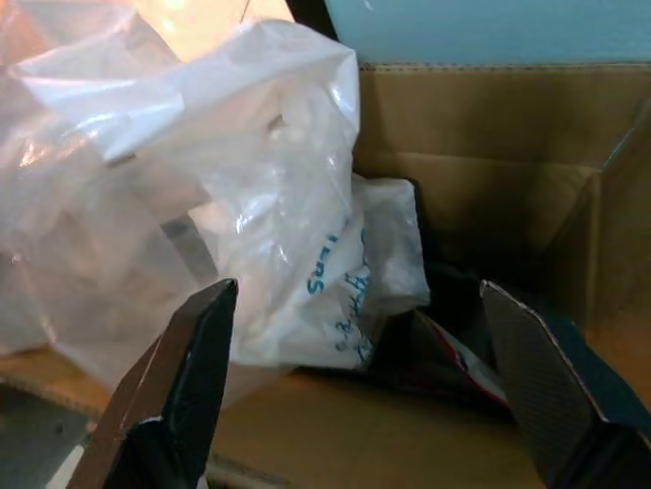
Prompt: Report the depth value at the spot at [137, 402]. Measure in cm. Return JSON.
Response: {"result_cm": 6.7}

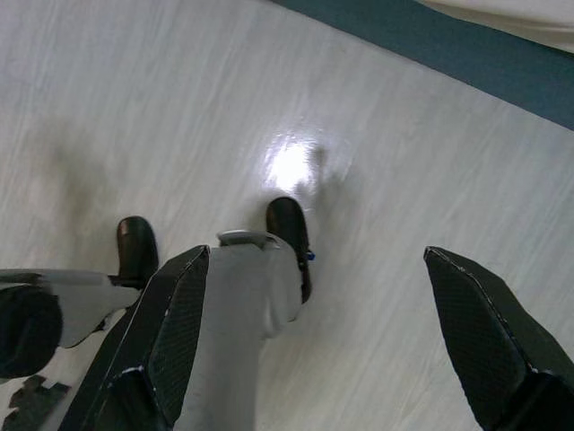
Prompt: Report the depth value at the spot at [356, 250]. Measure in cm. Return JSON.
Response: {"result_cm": 61.8}

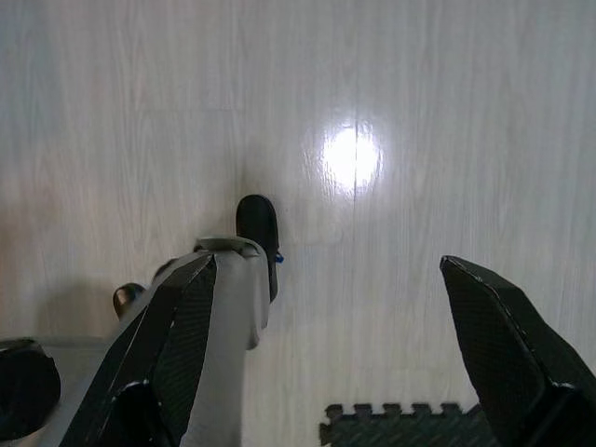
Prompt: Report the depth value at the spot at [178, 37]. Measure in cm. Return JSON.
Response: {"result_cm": 63.2}

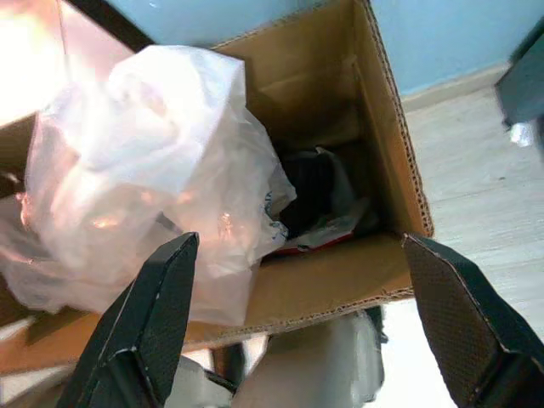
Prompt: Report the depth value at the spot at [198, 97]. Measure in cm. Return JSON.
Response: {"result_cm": 26.7}

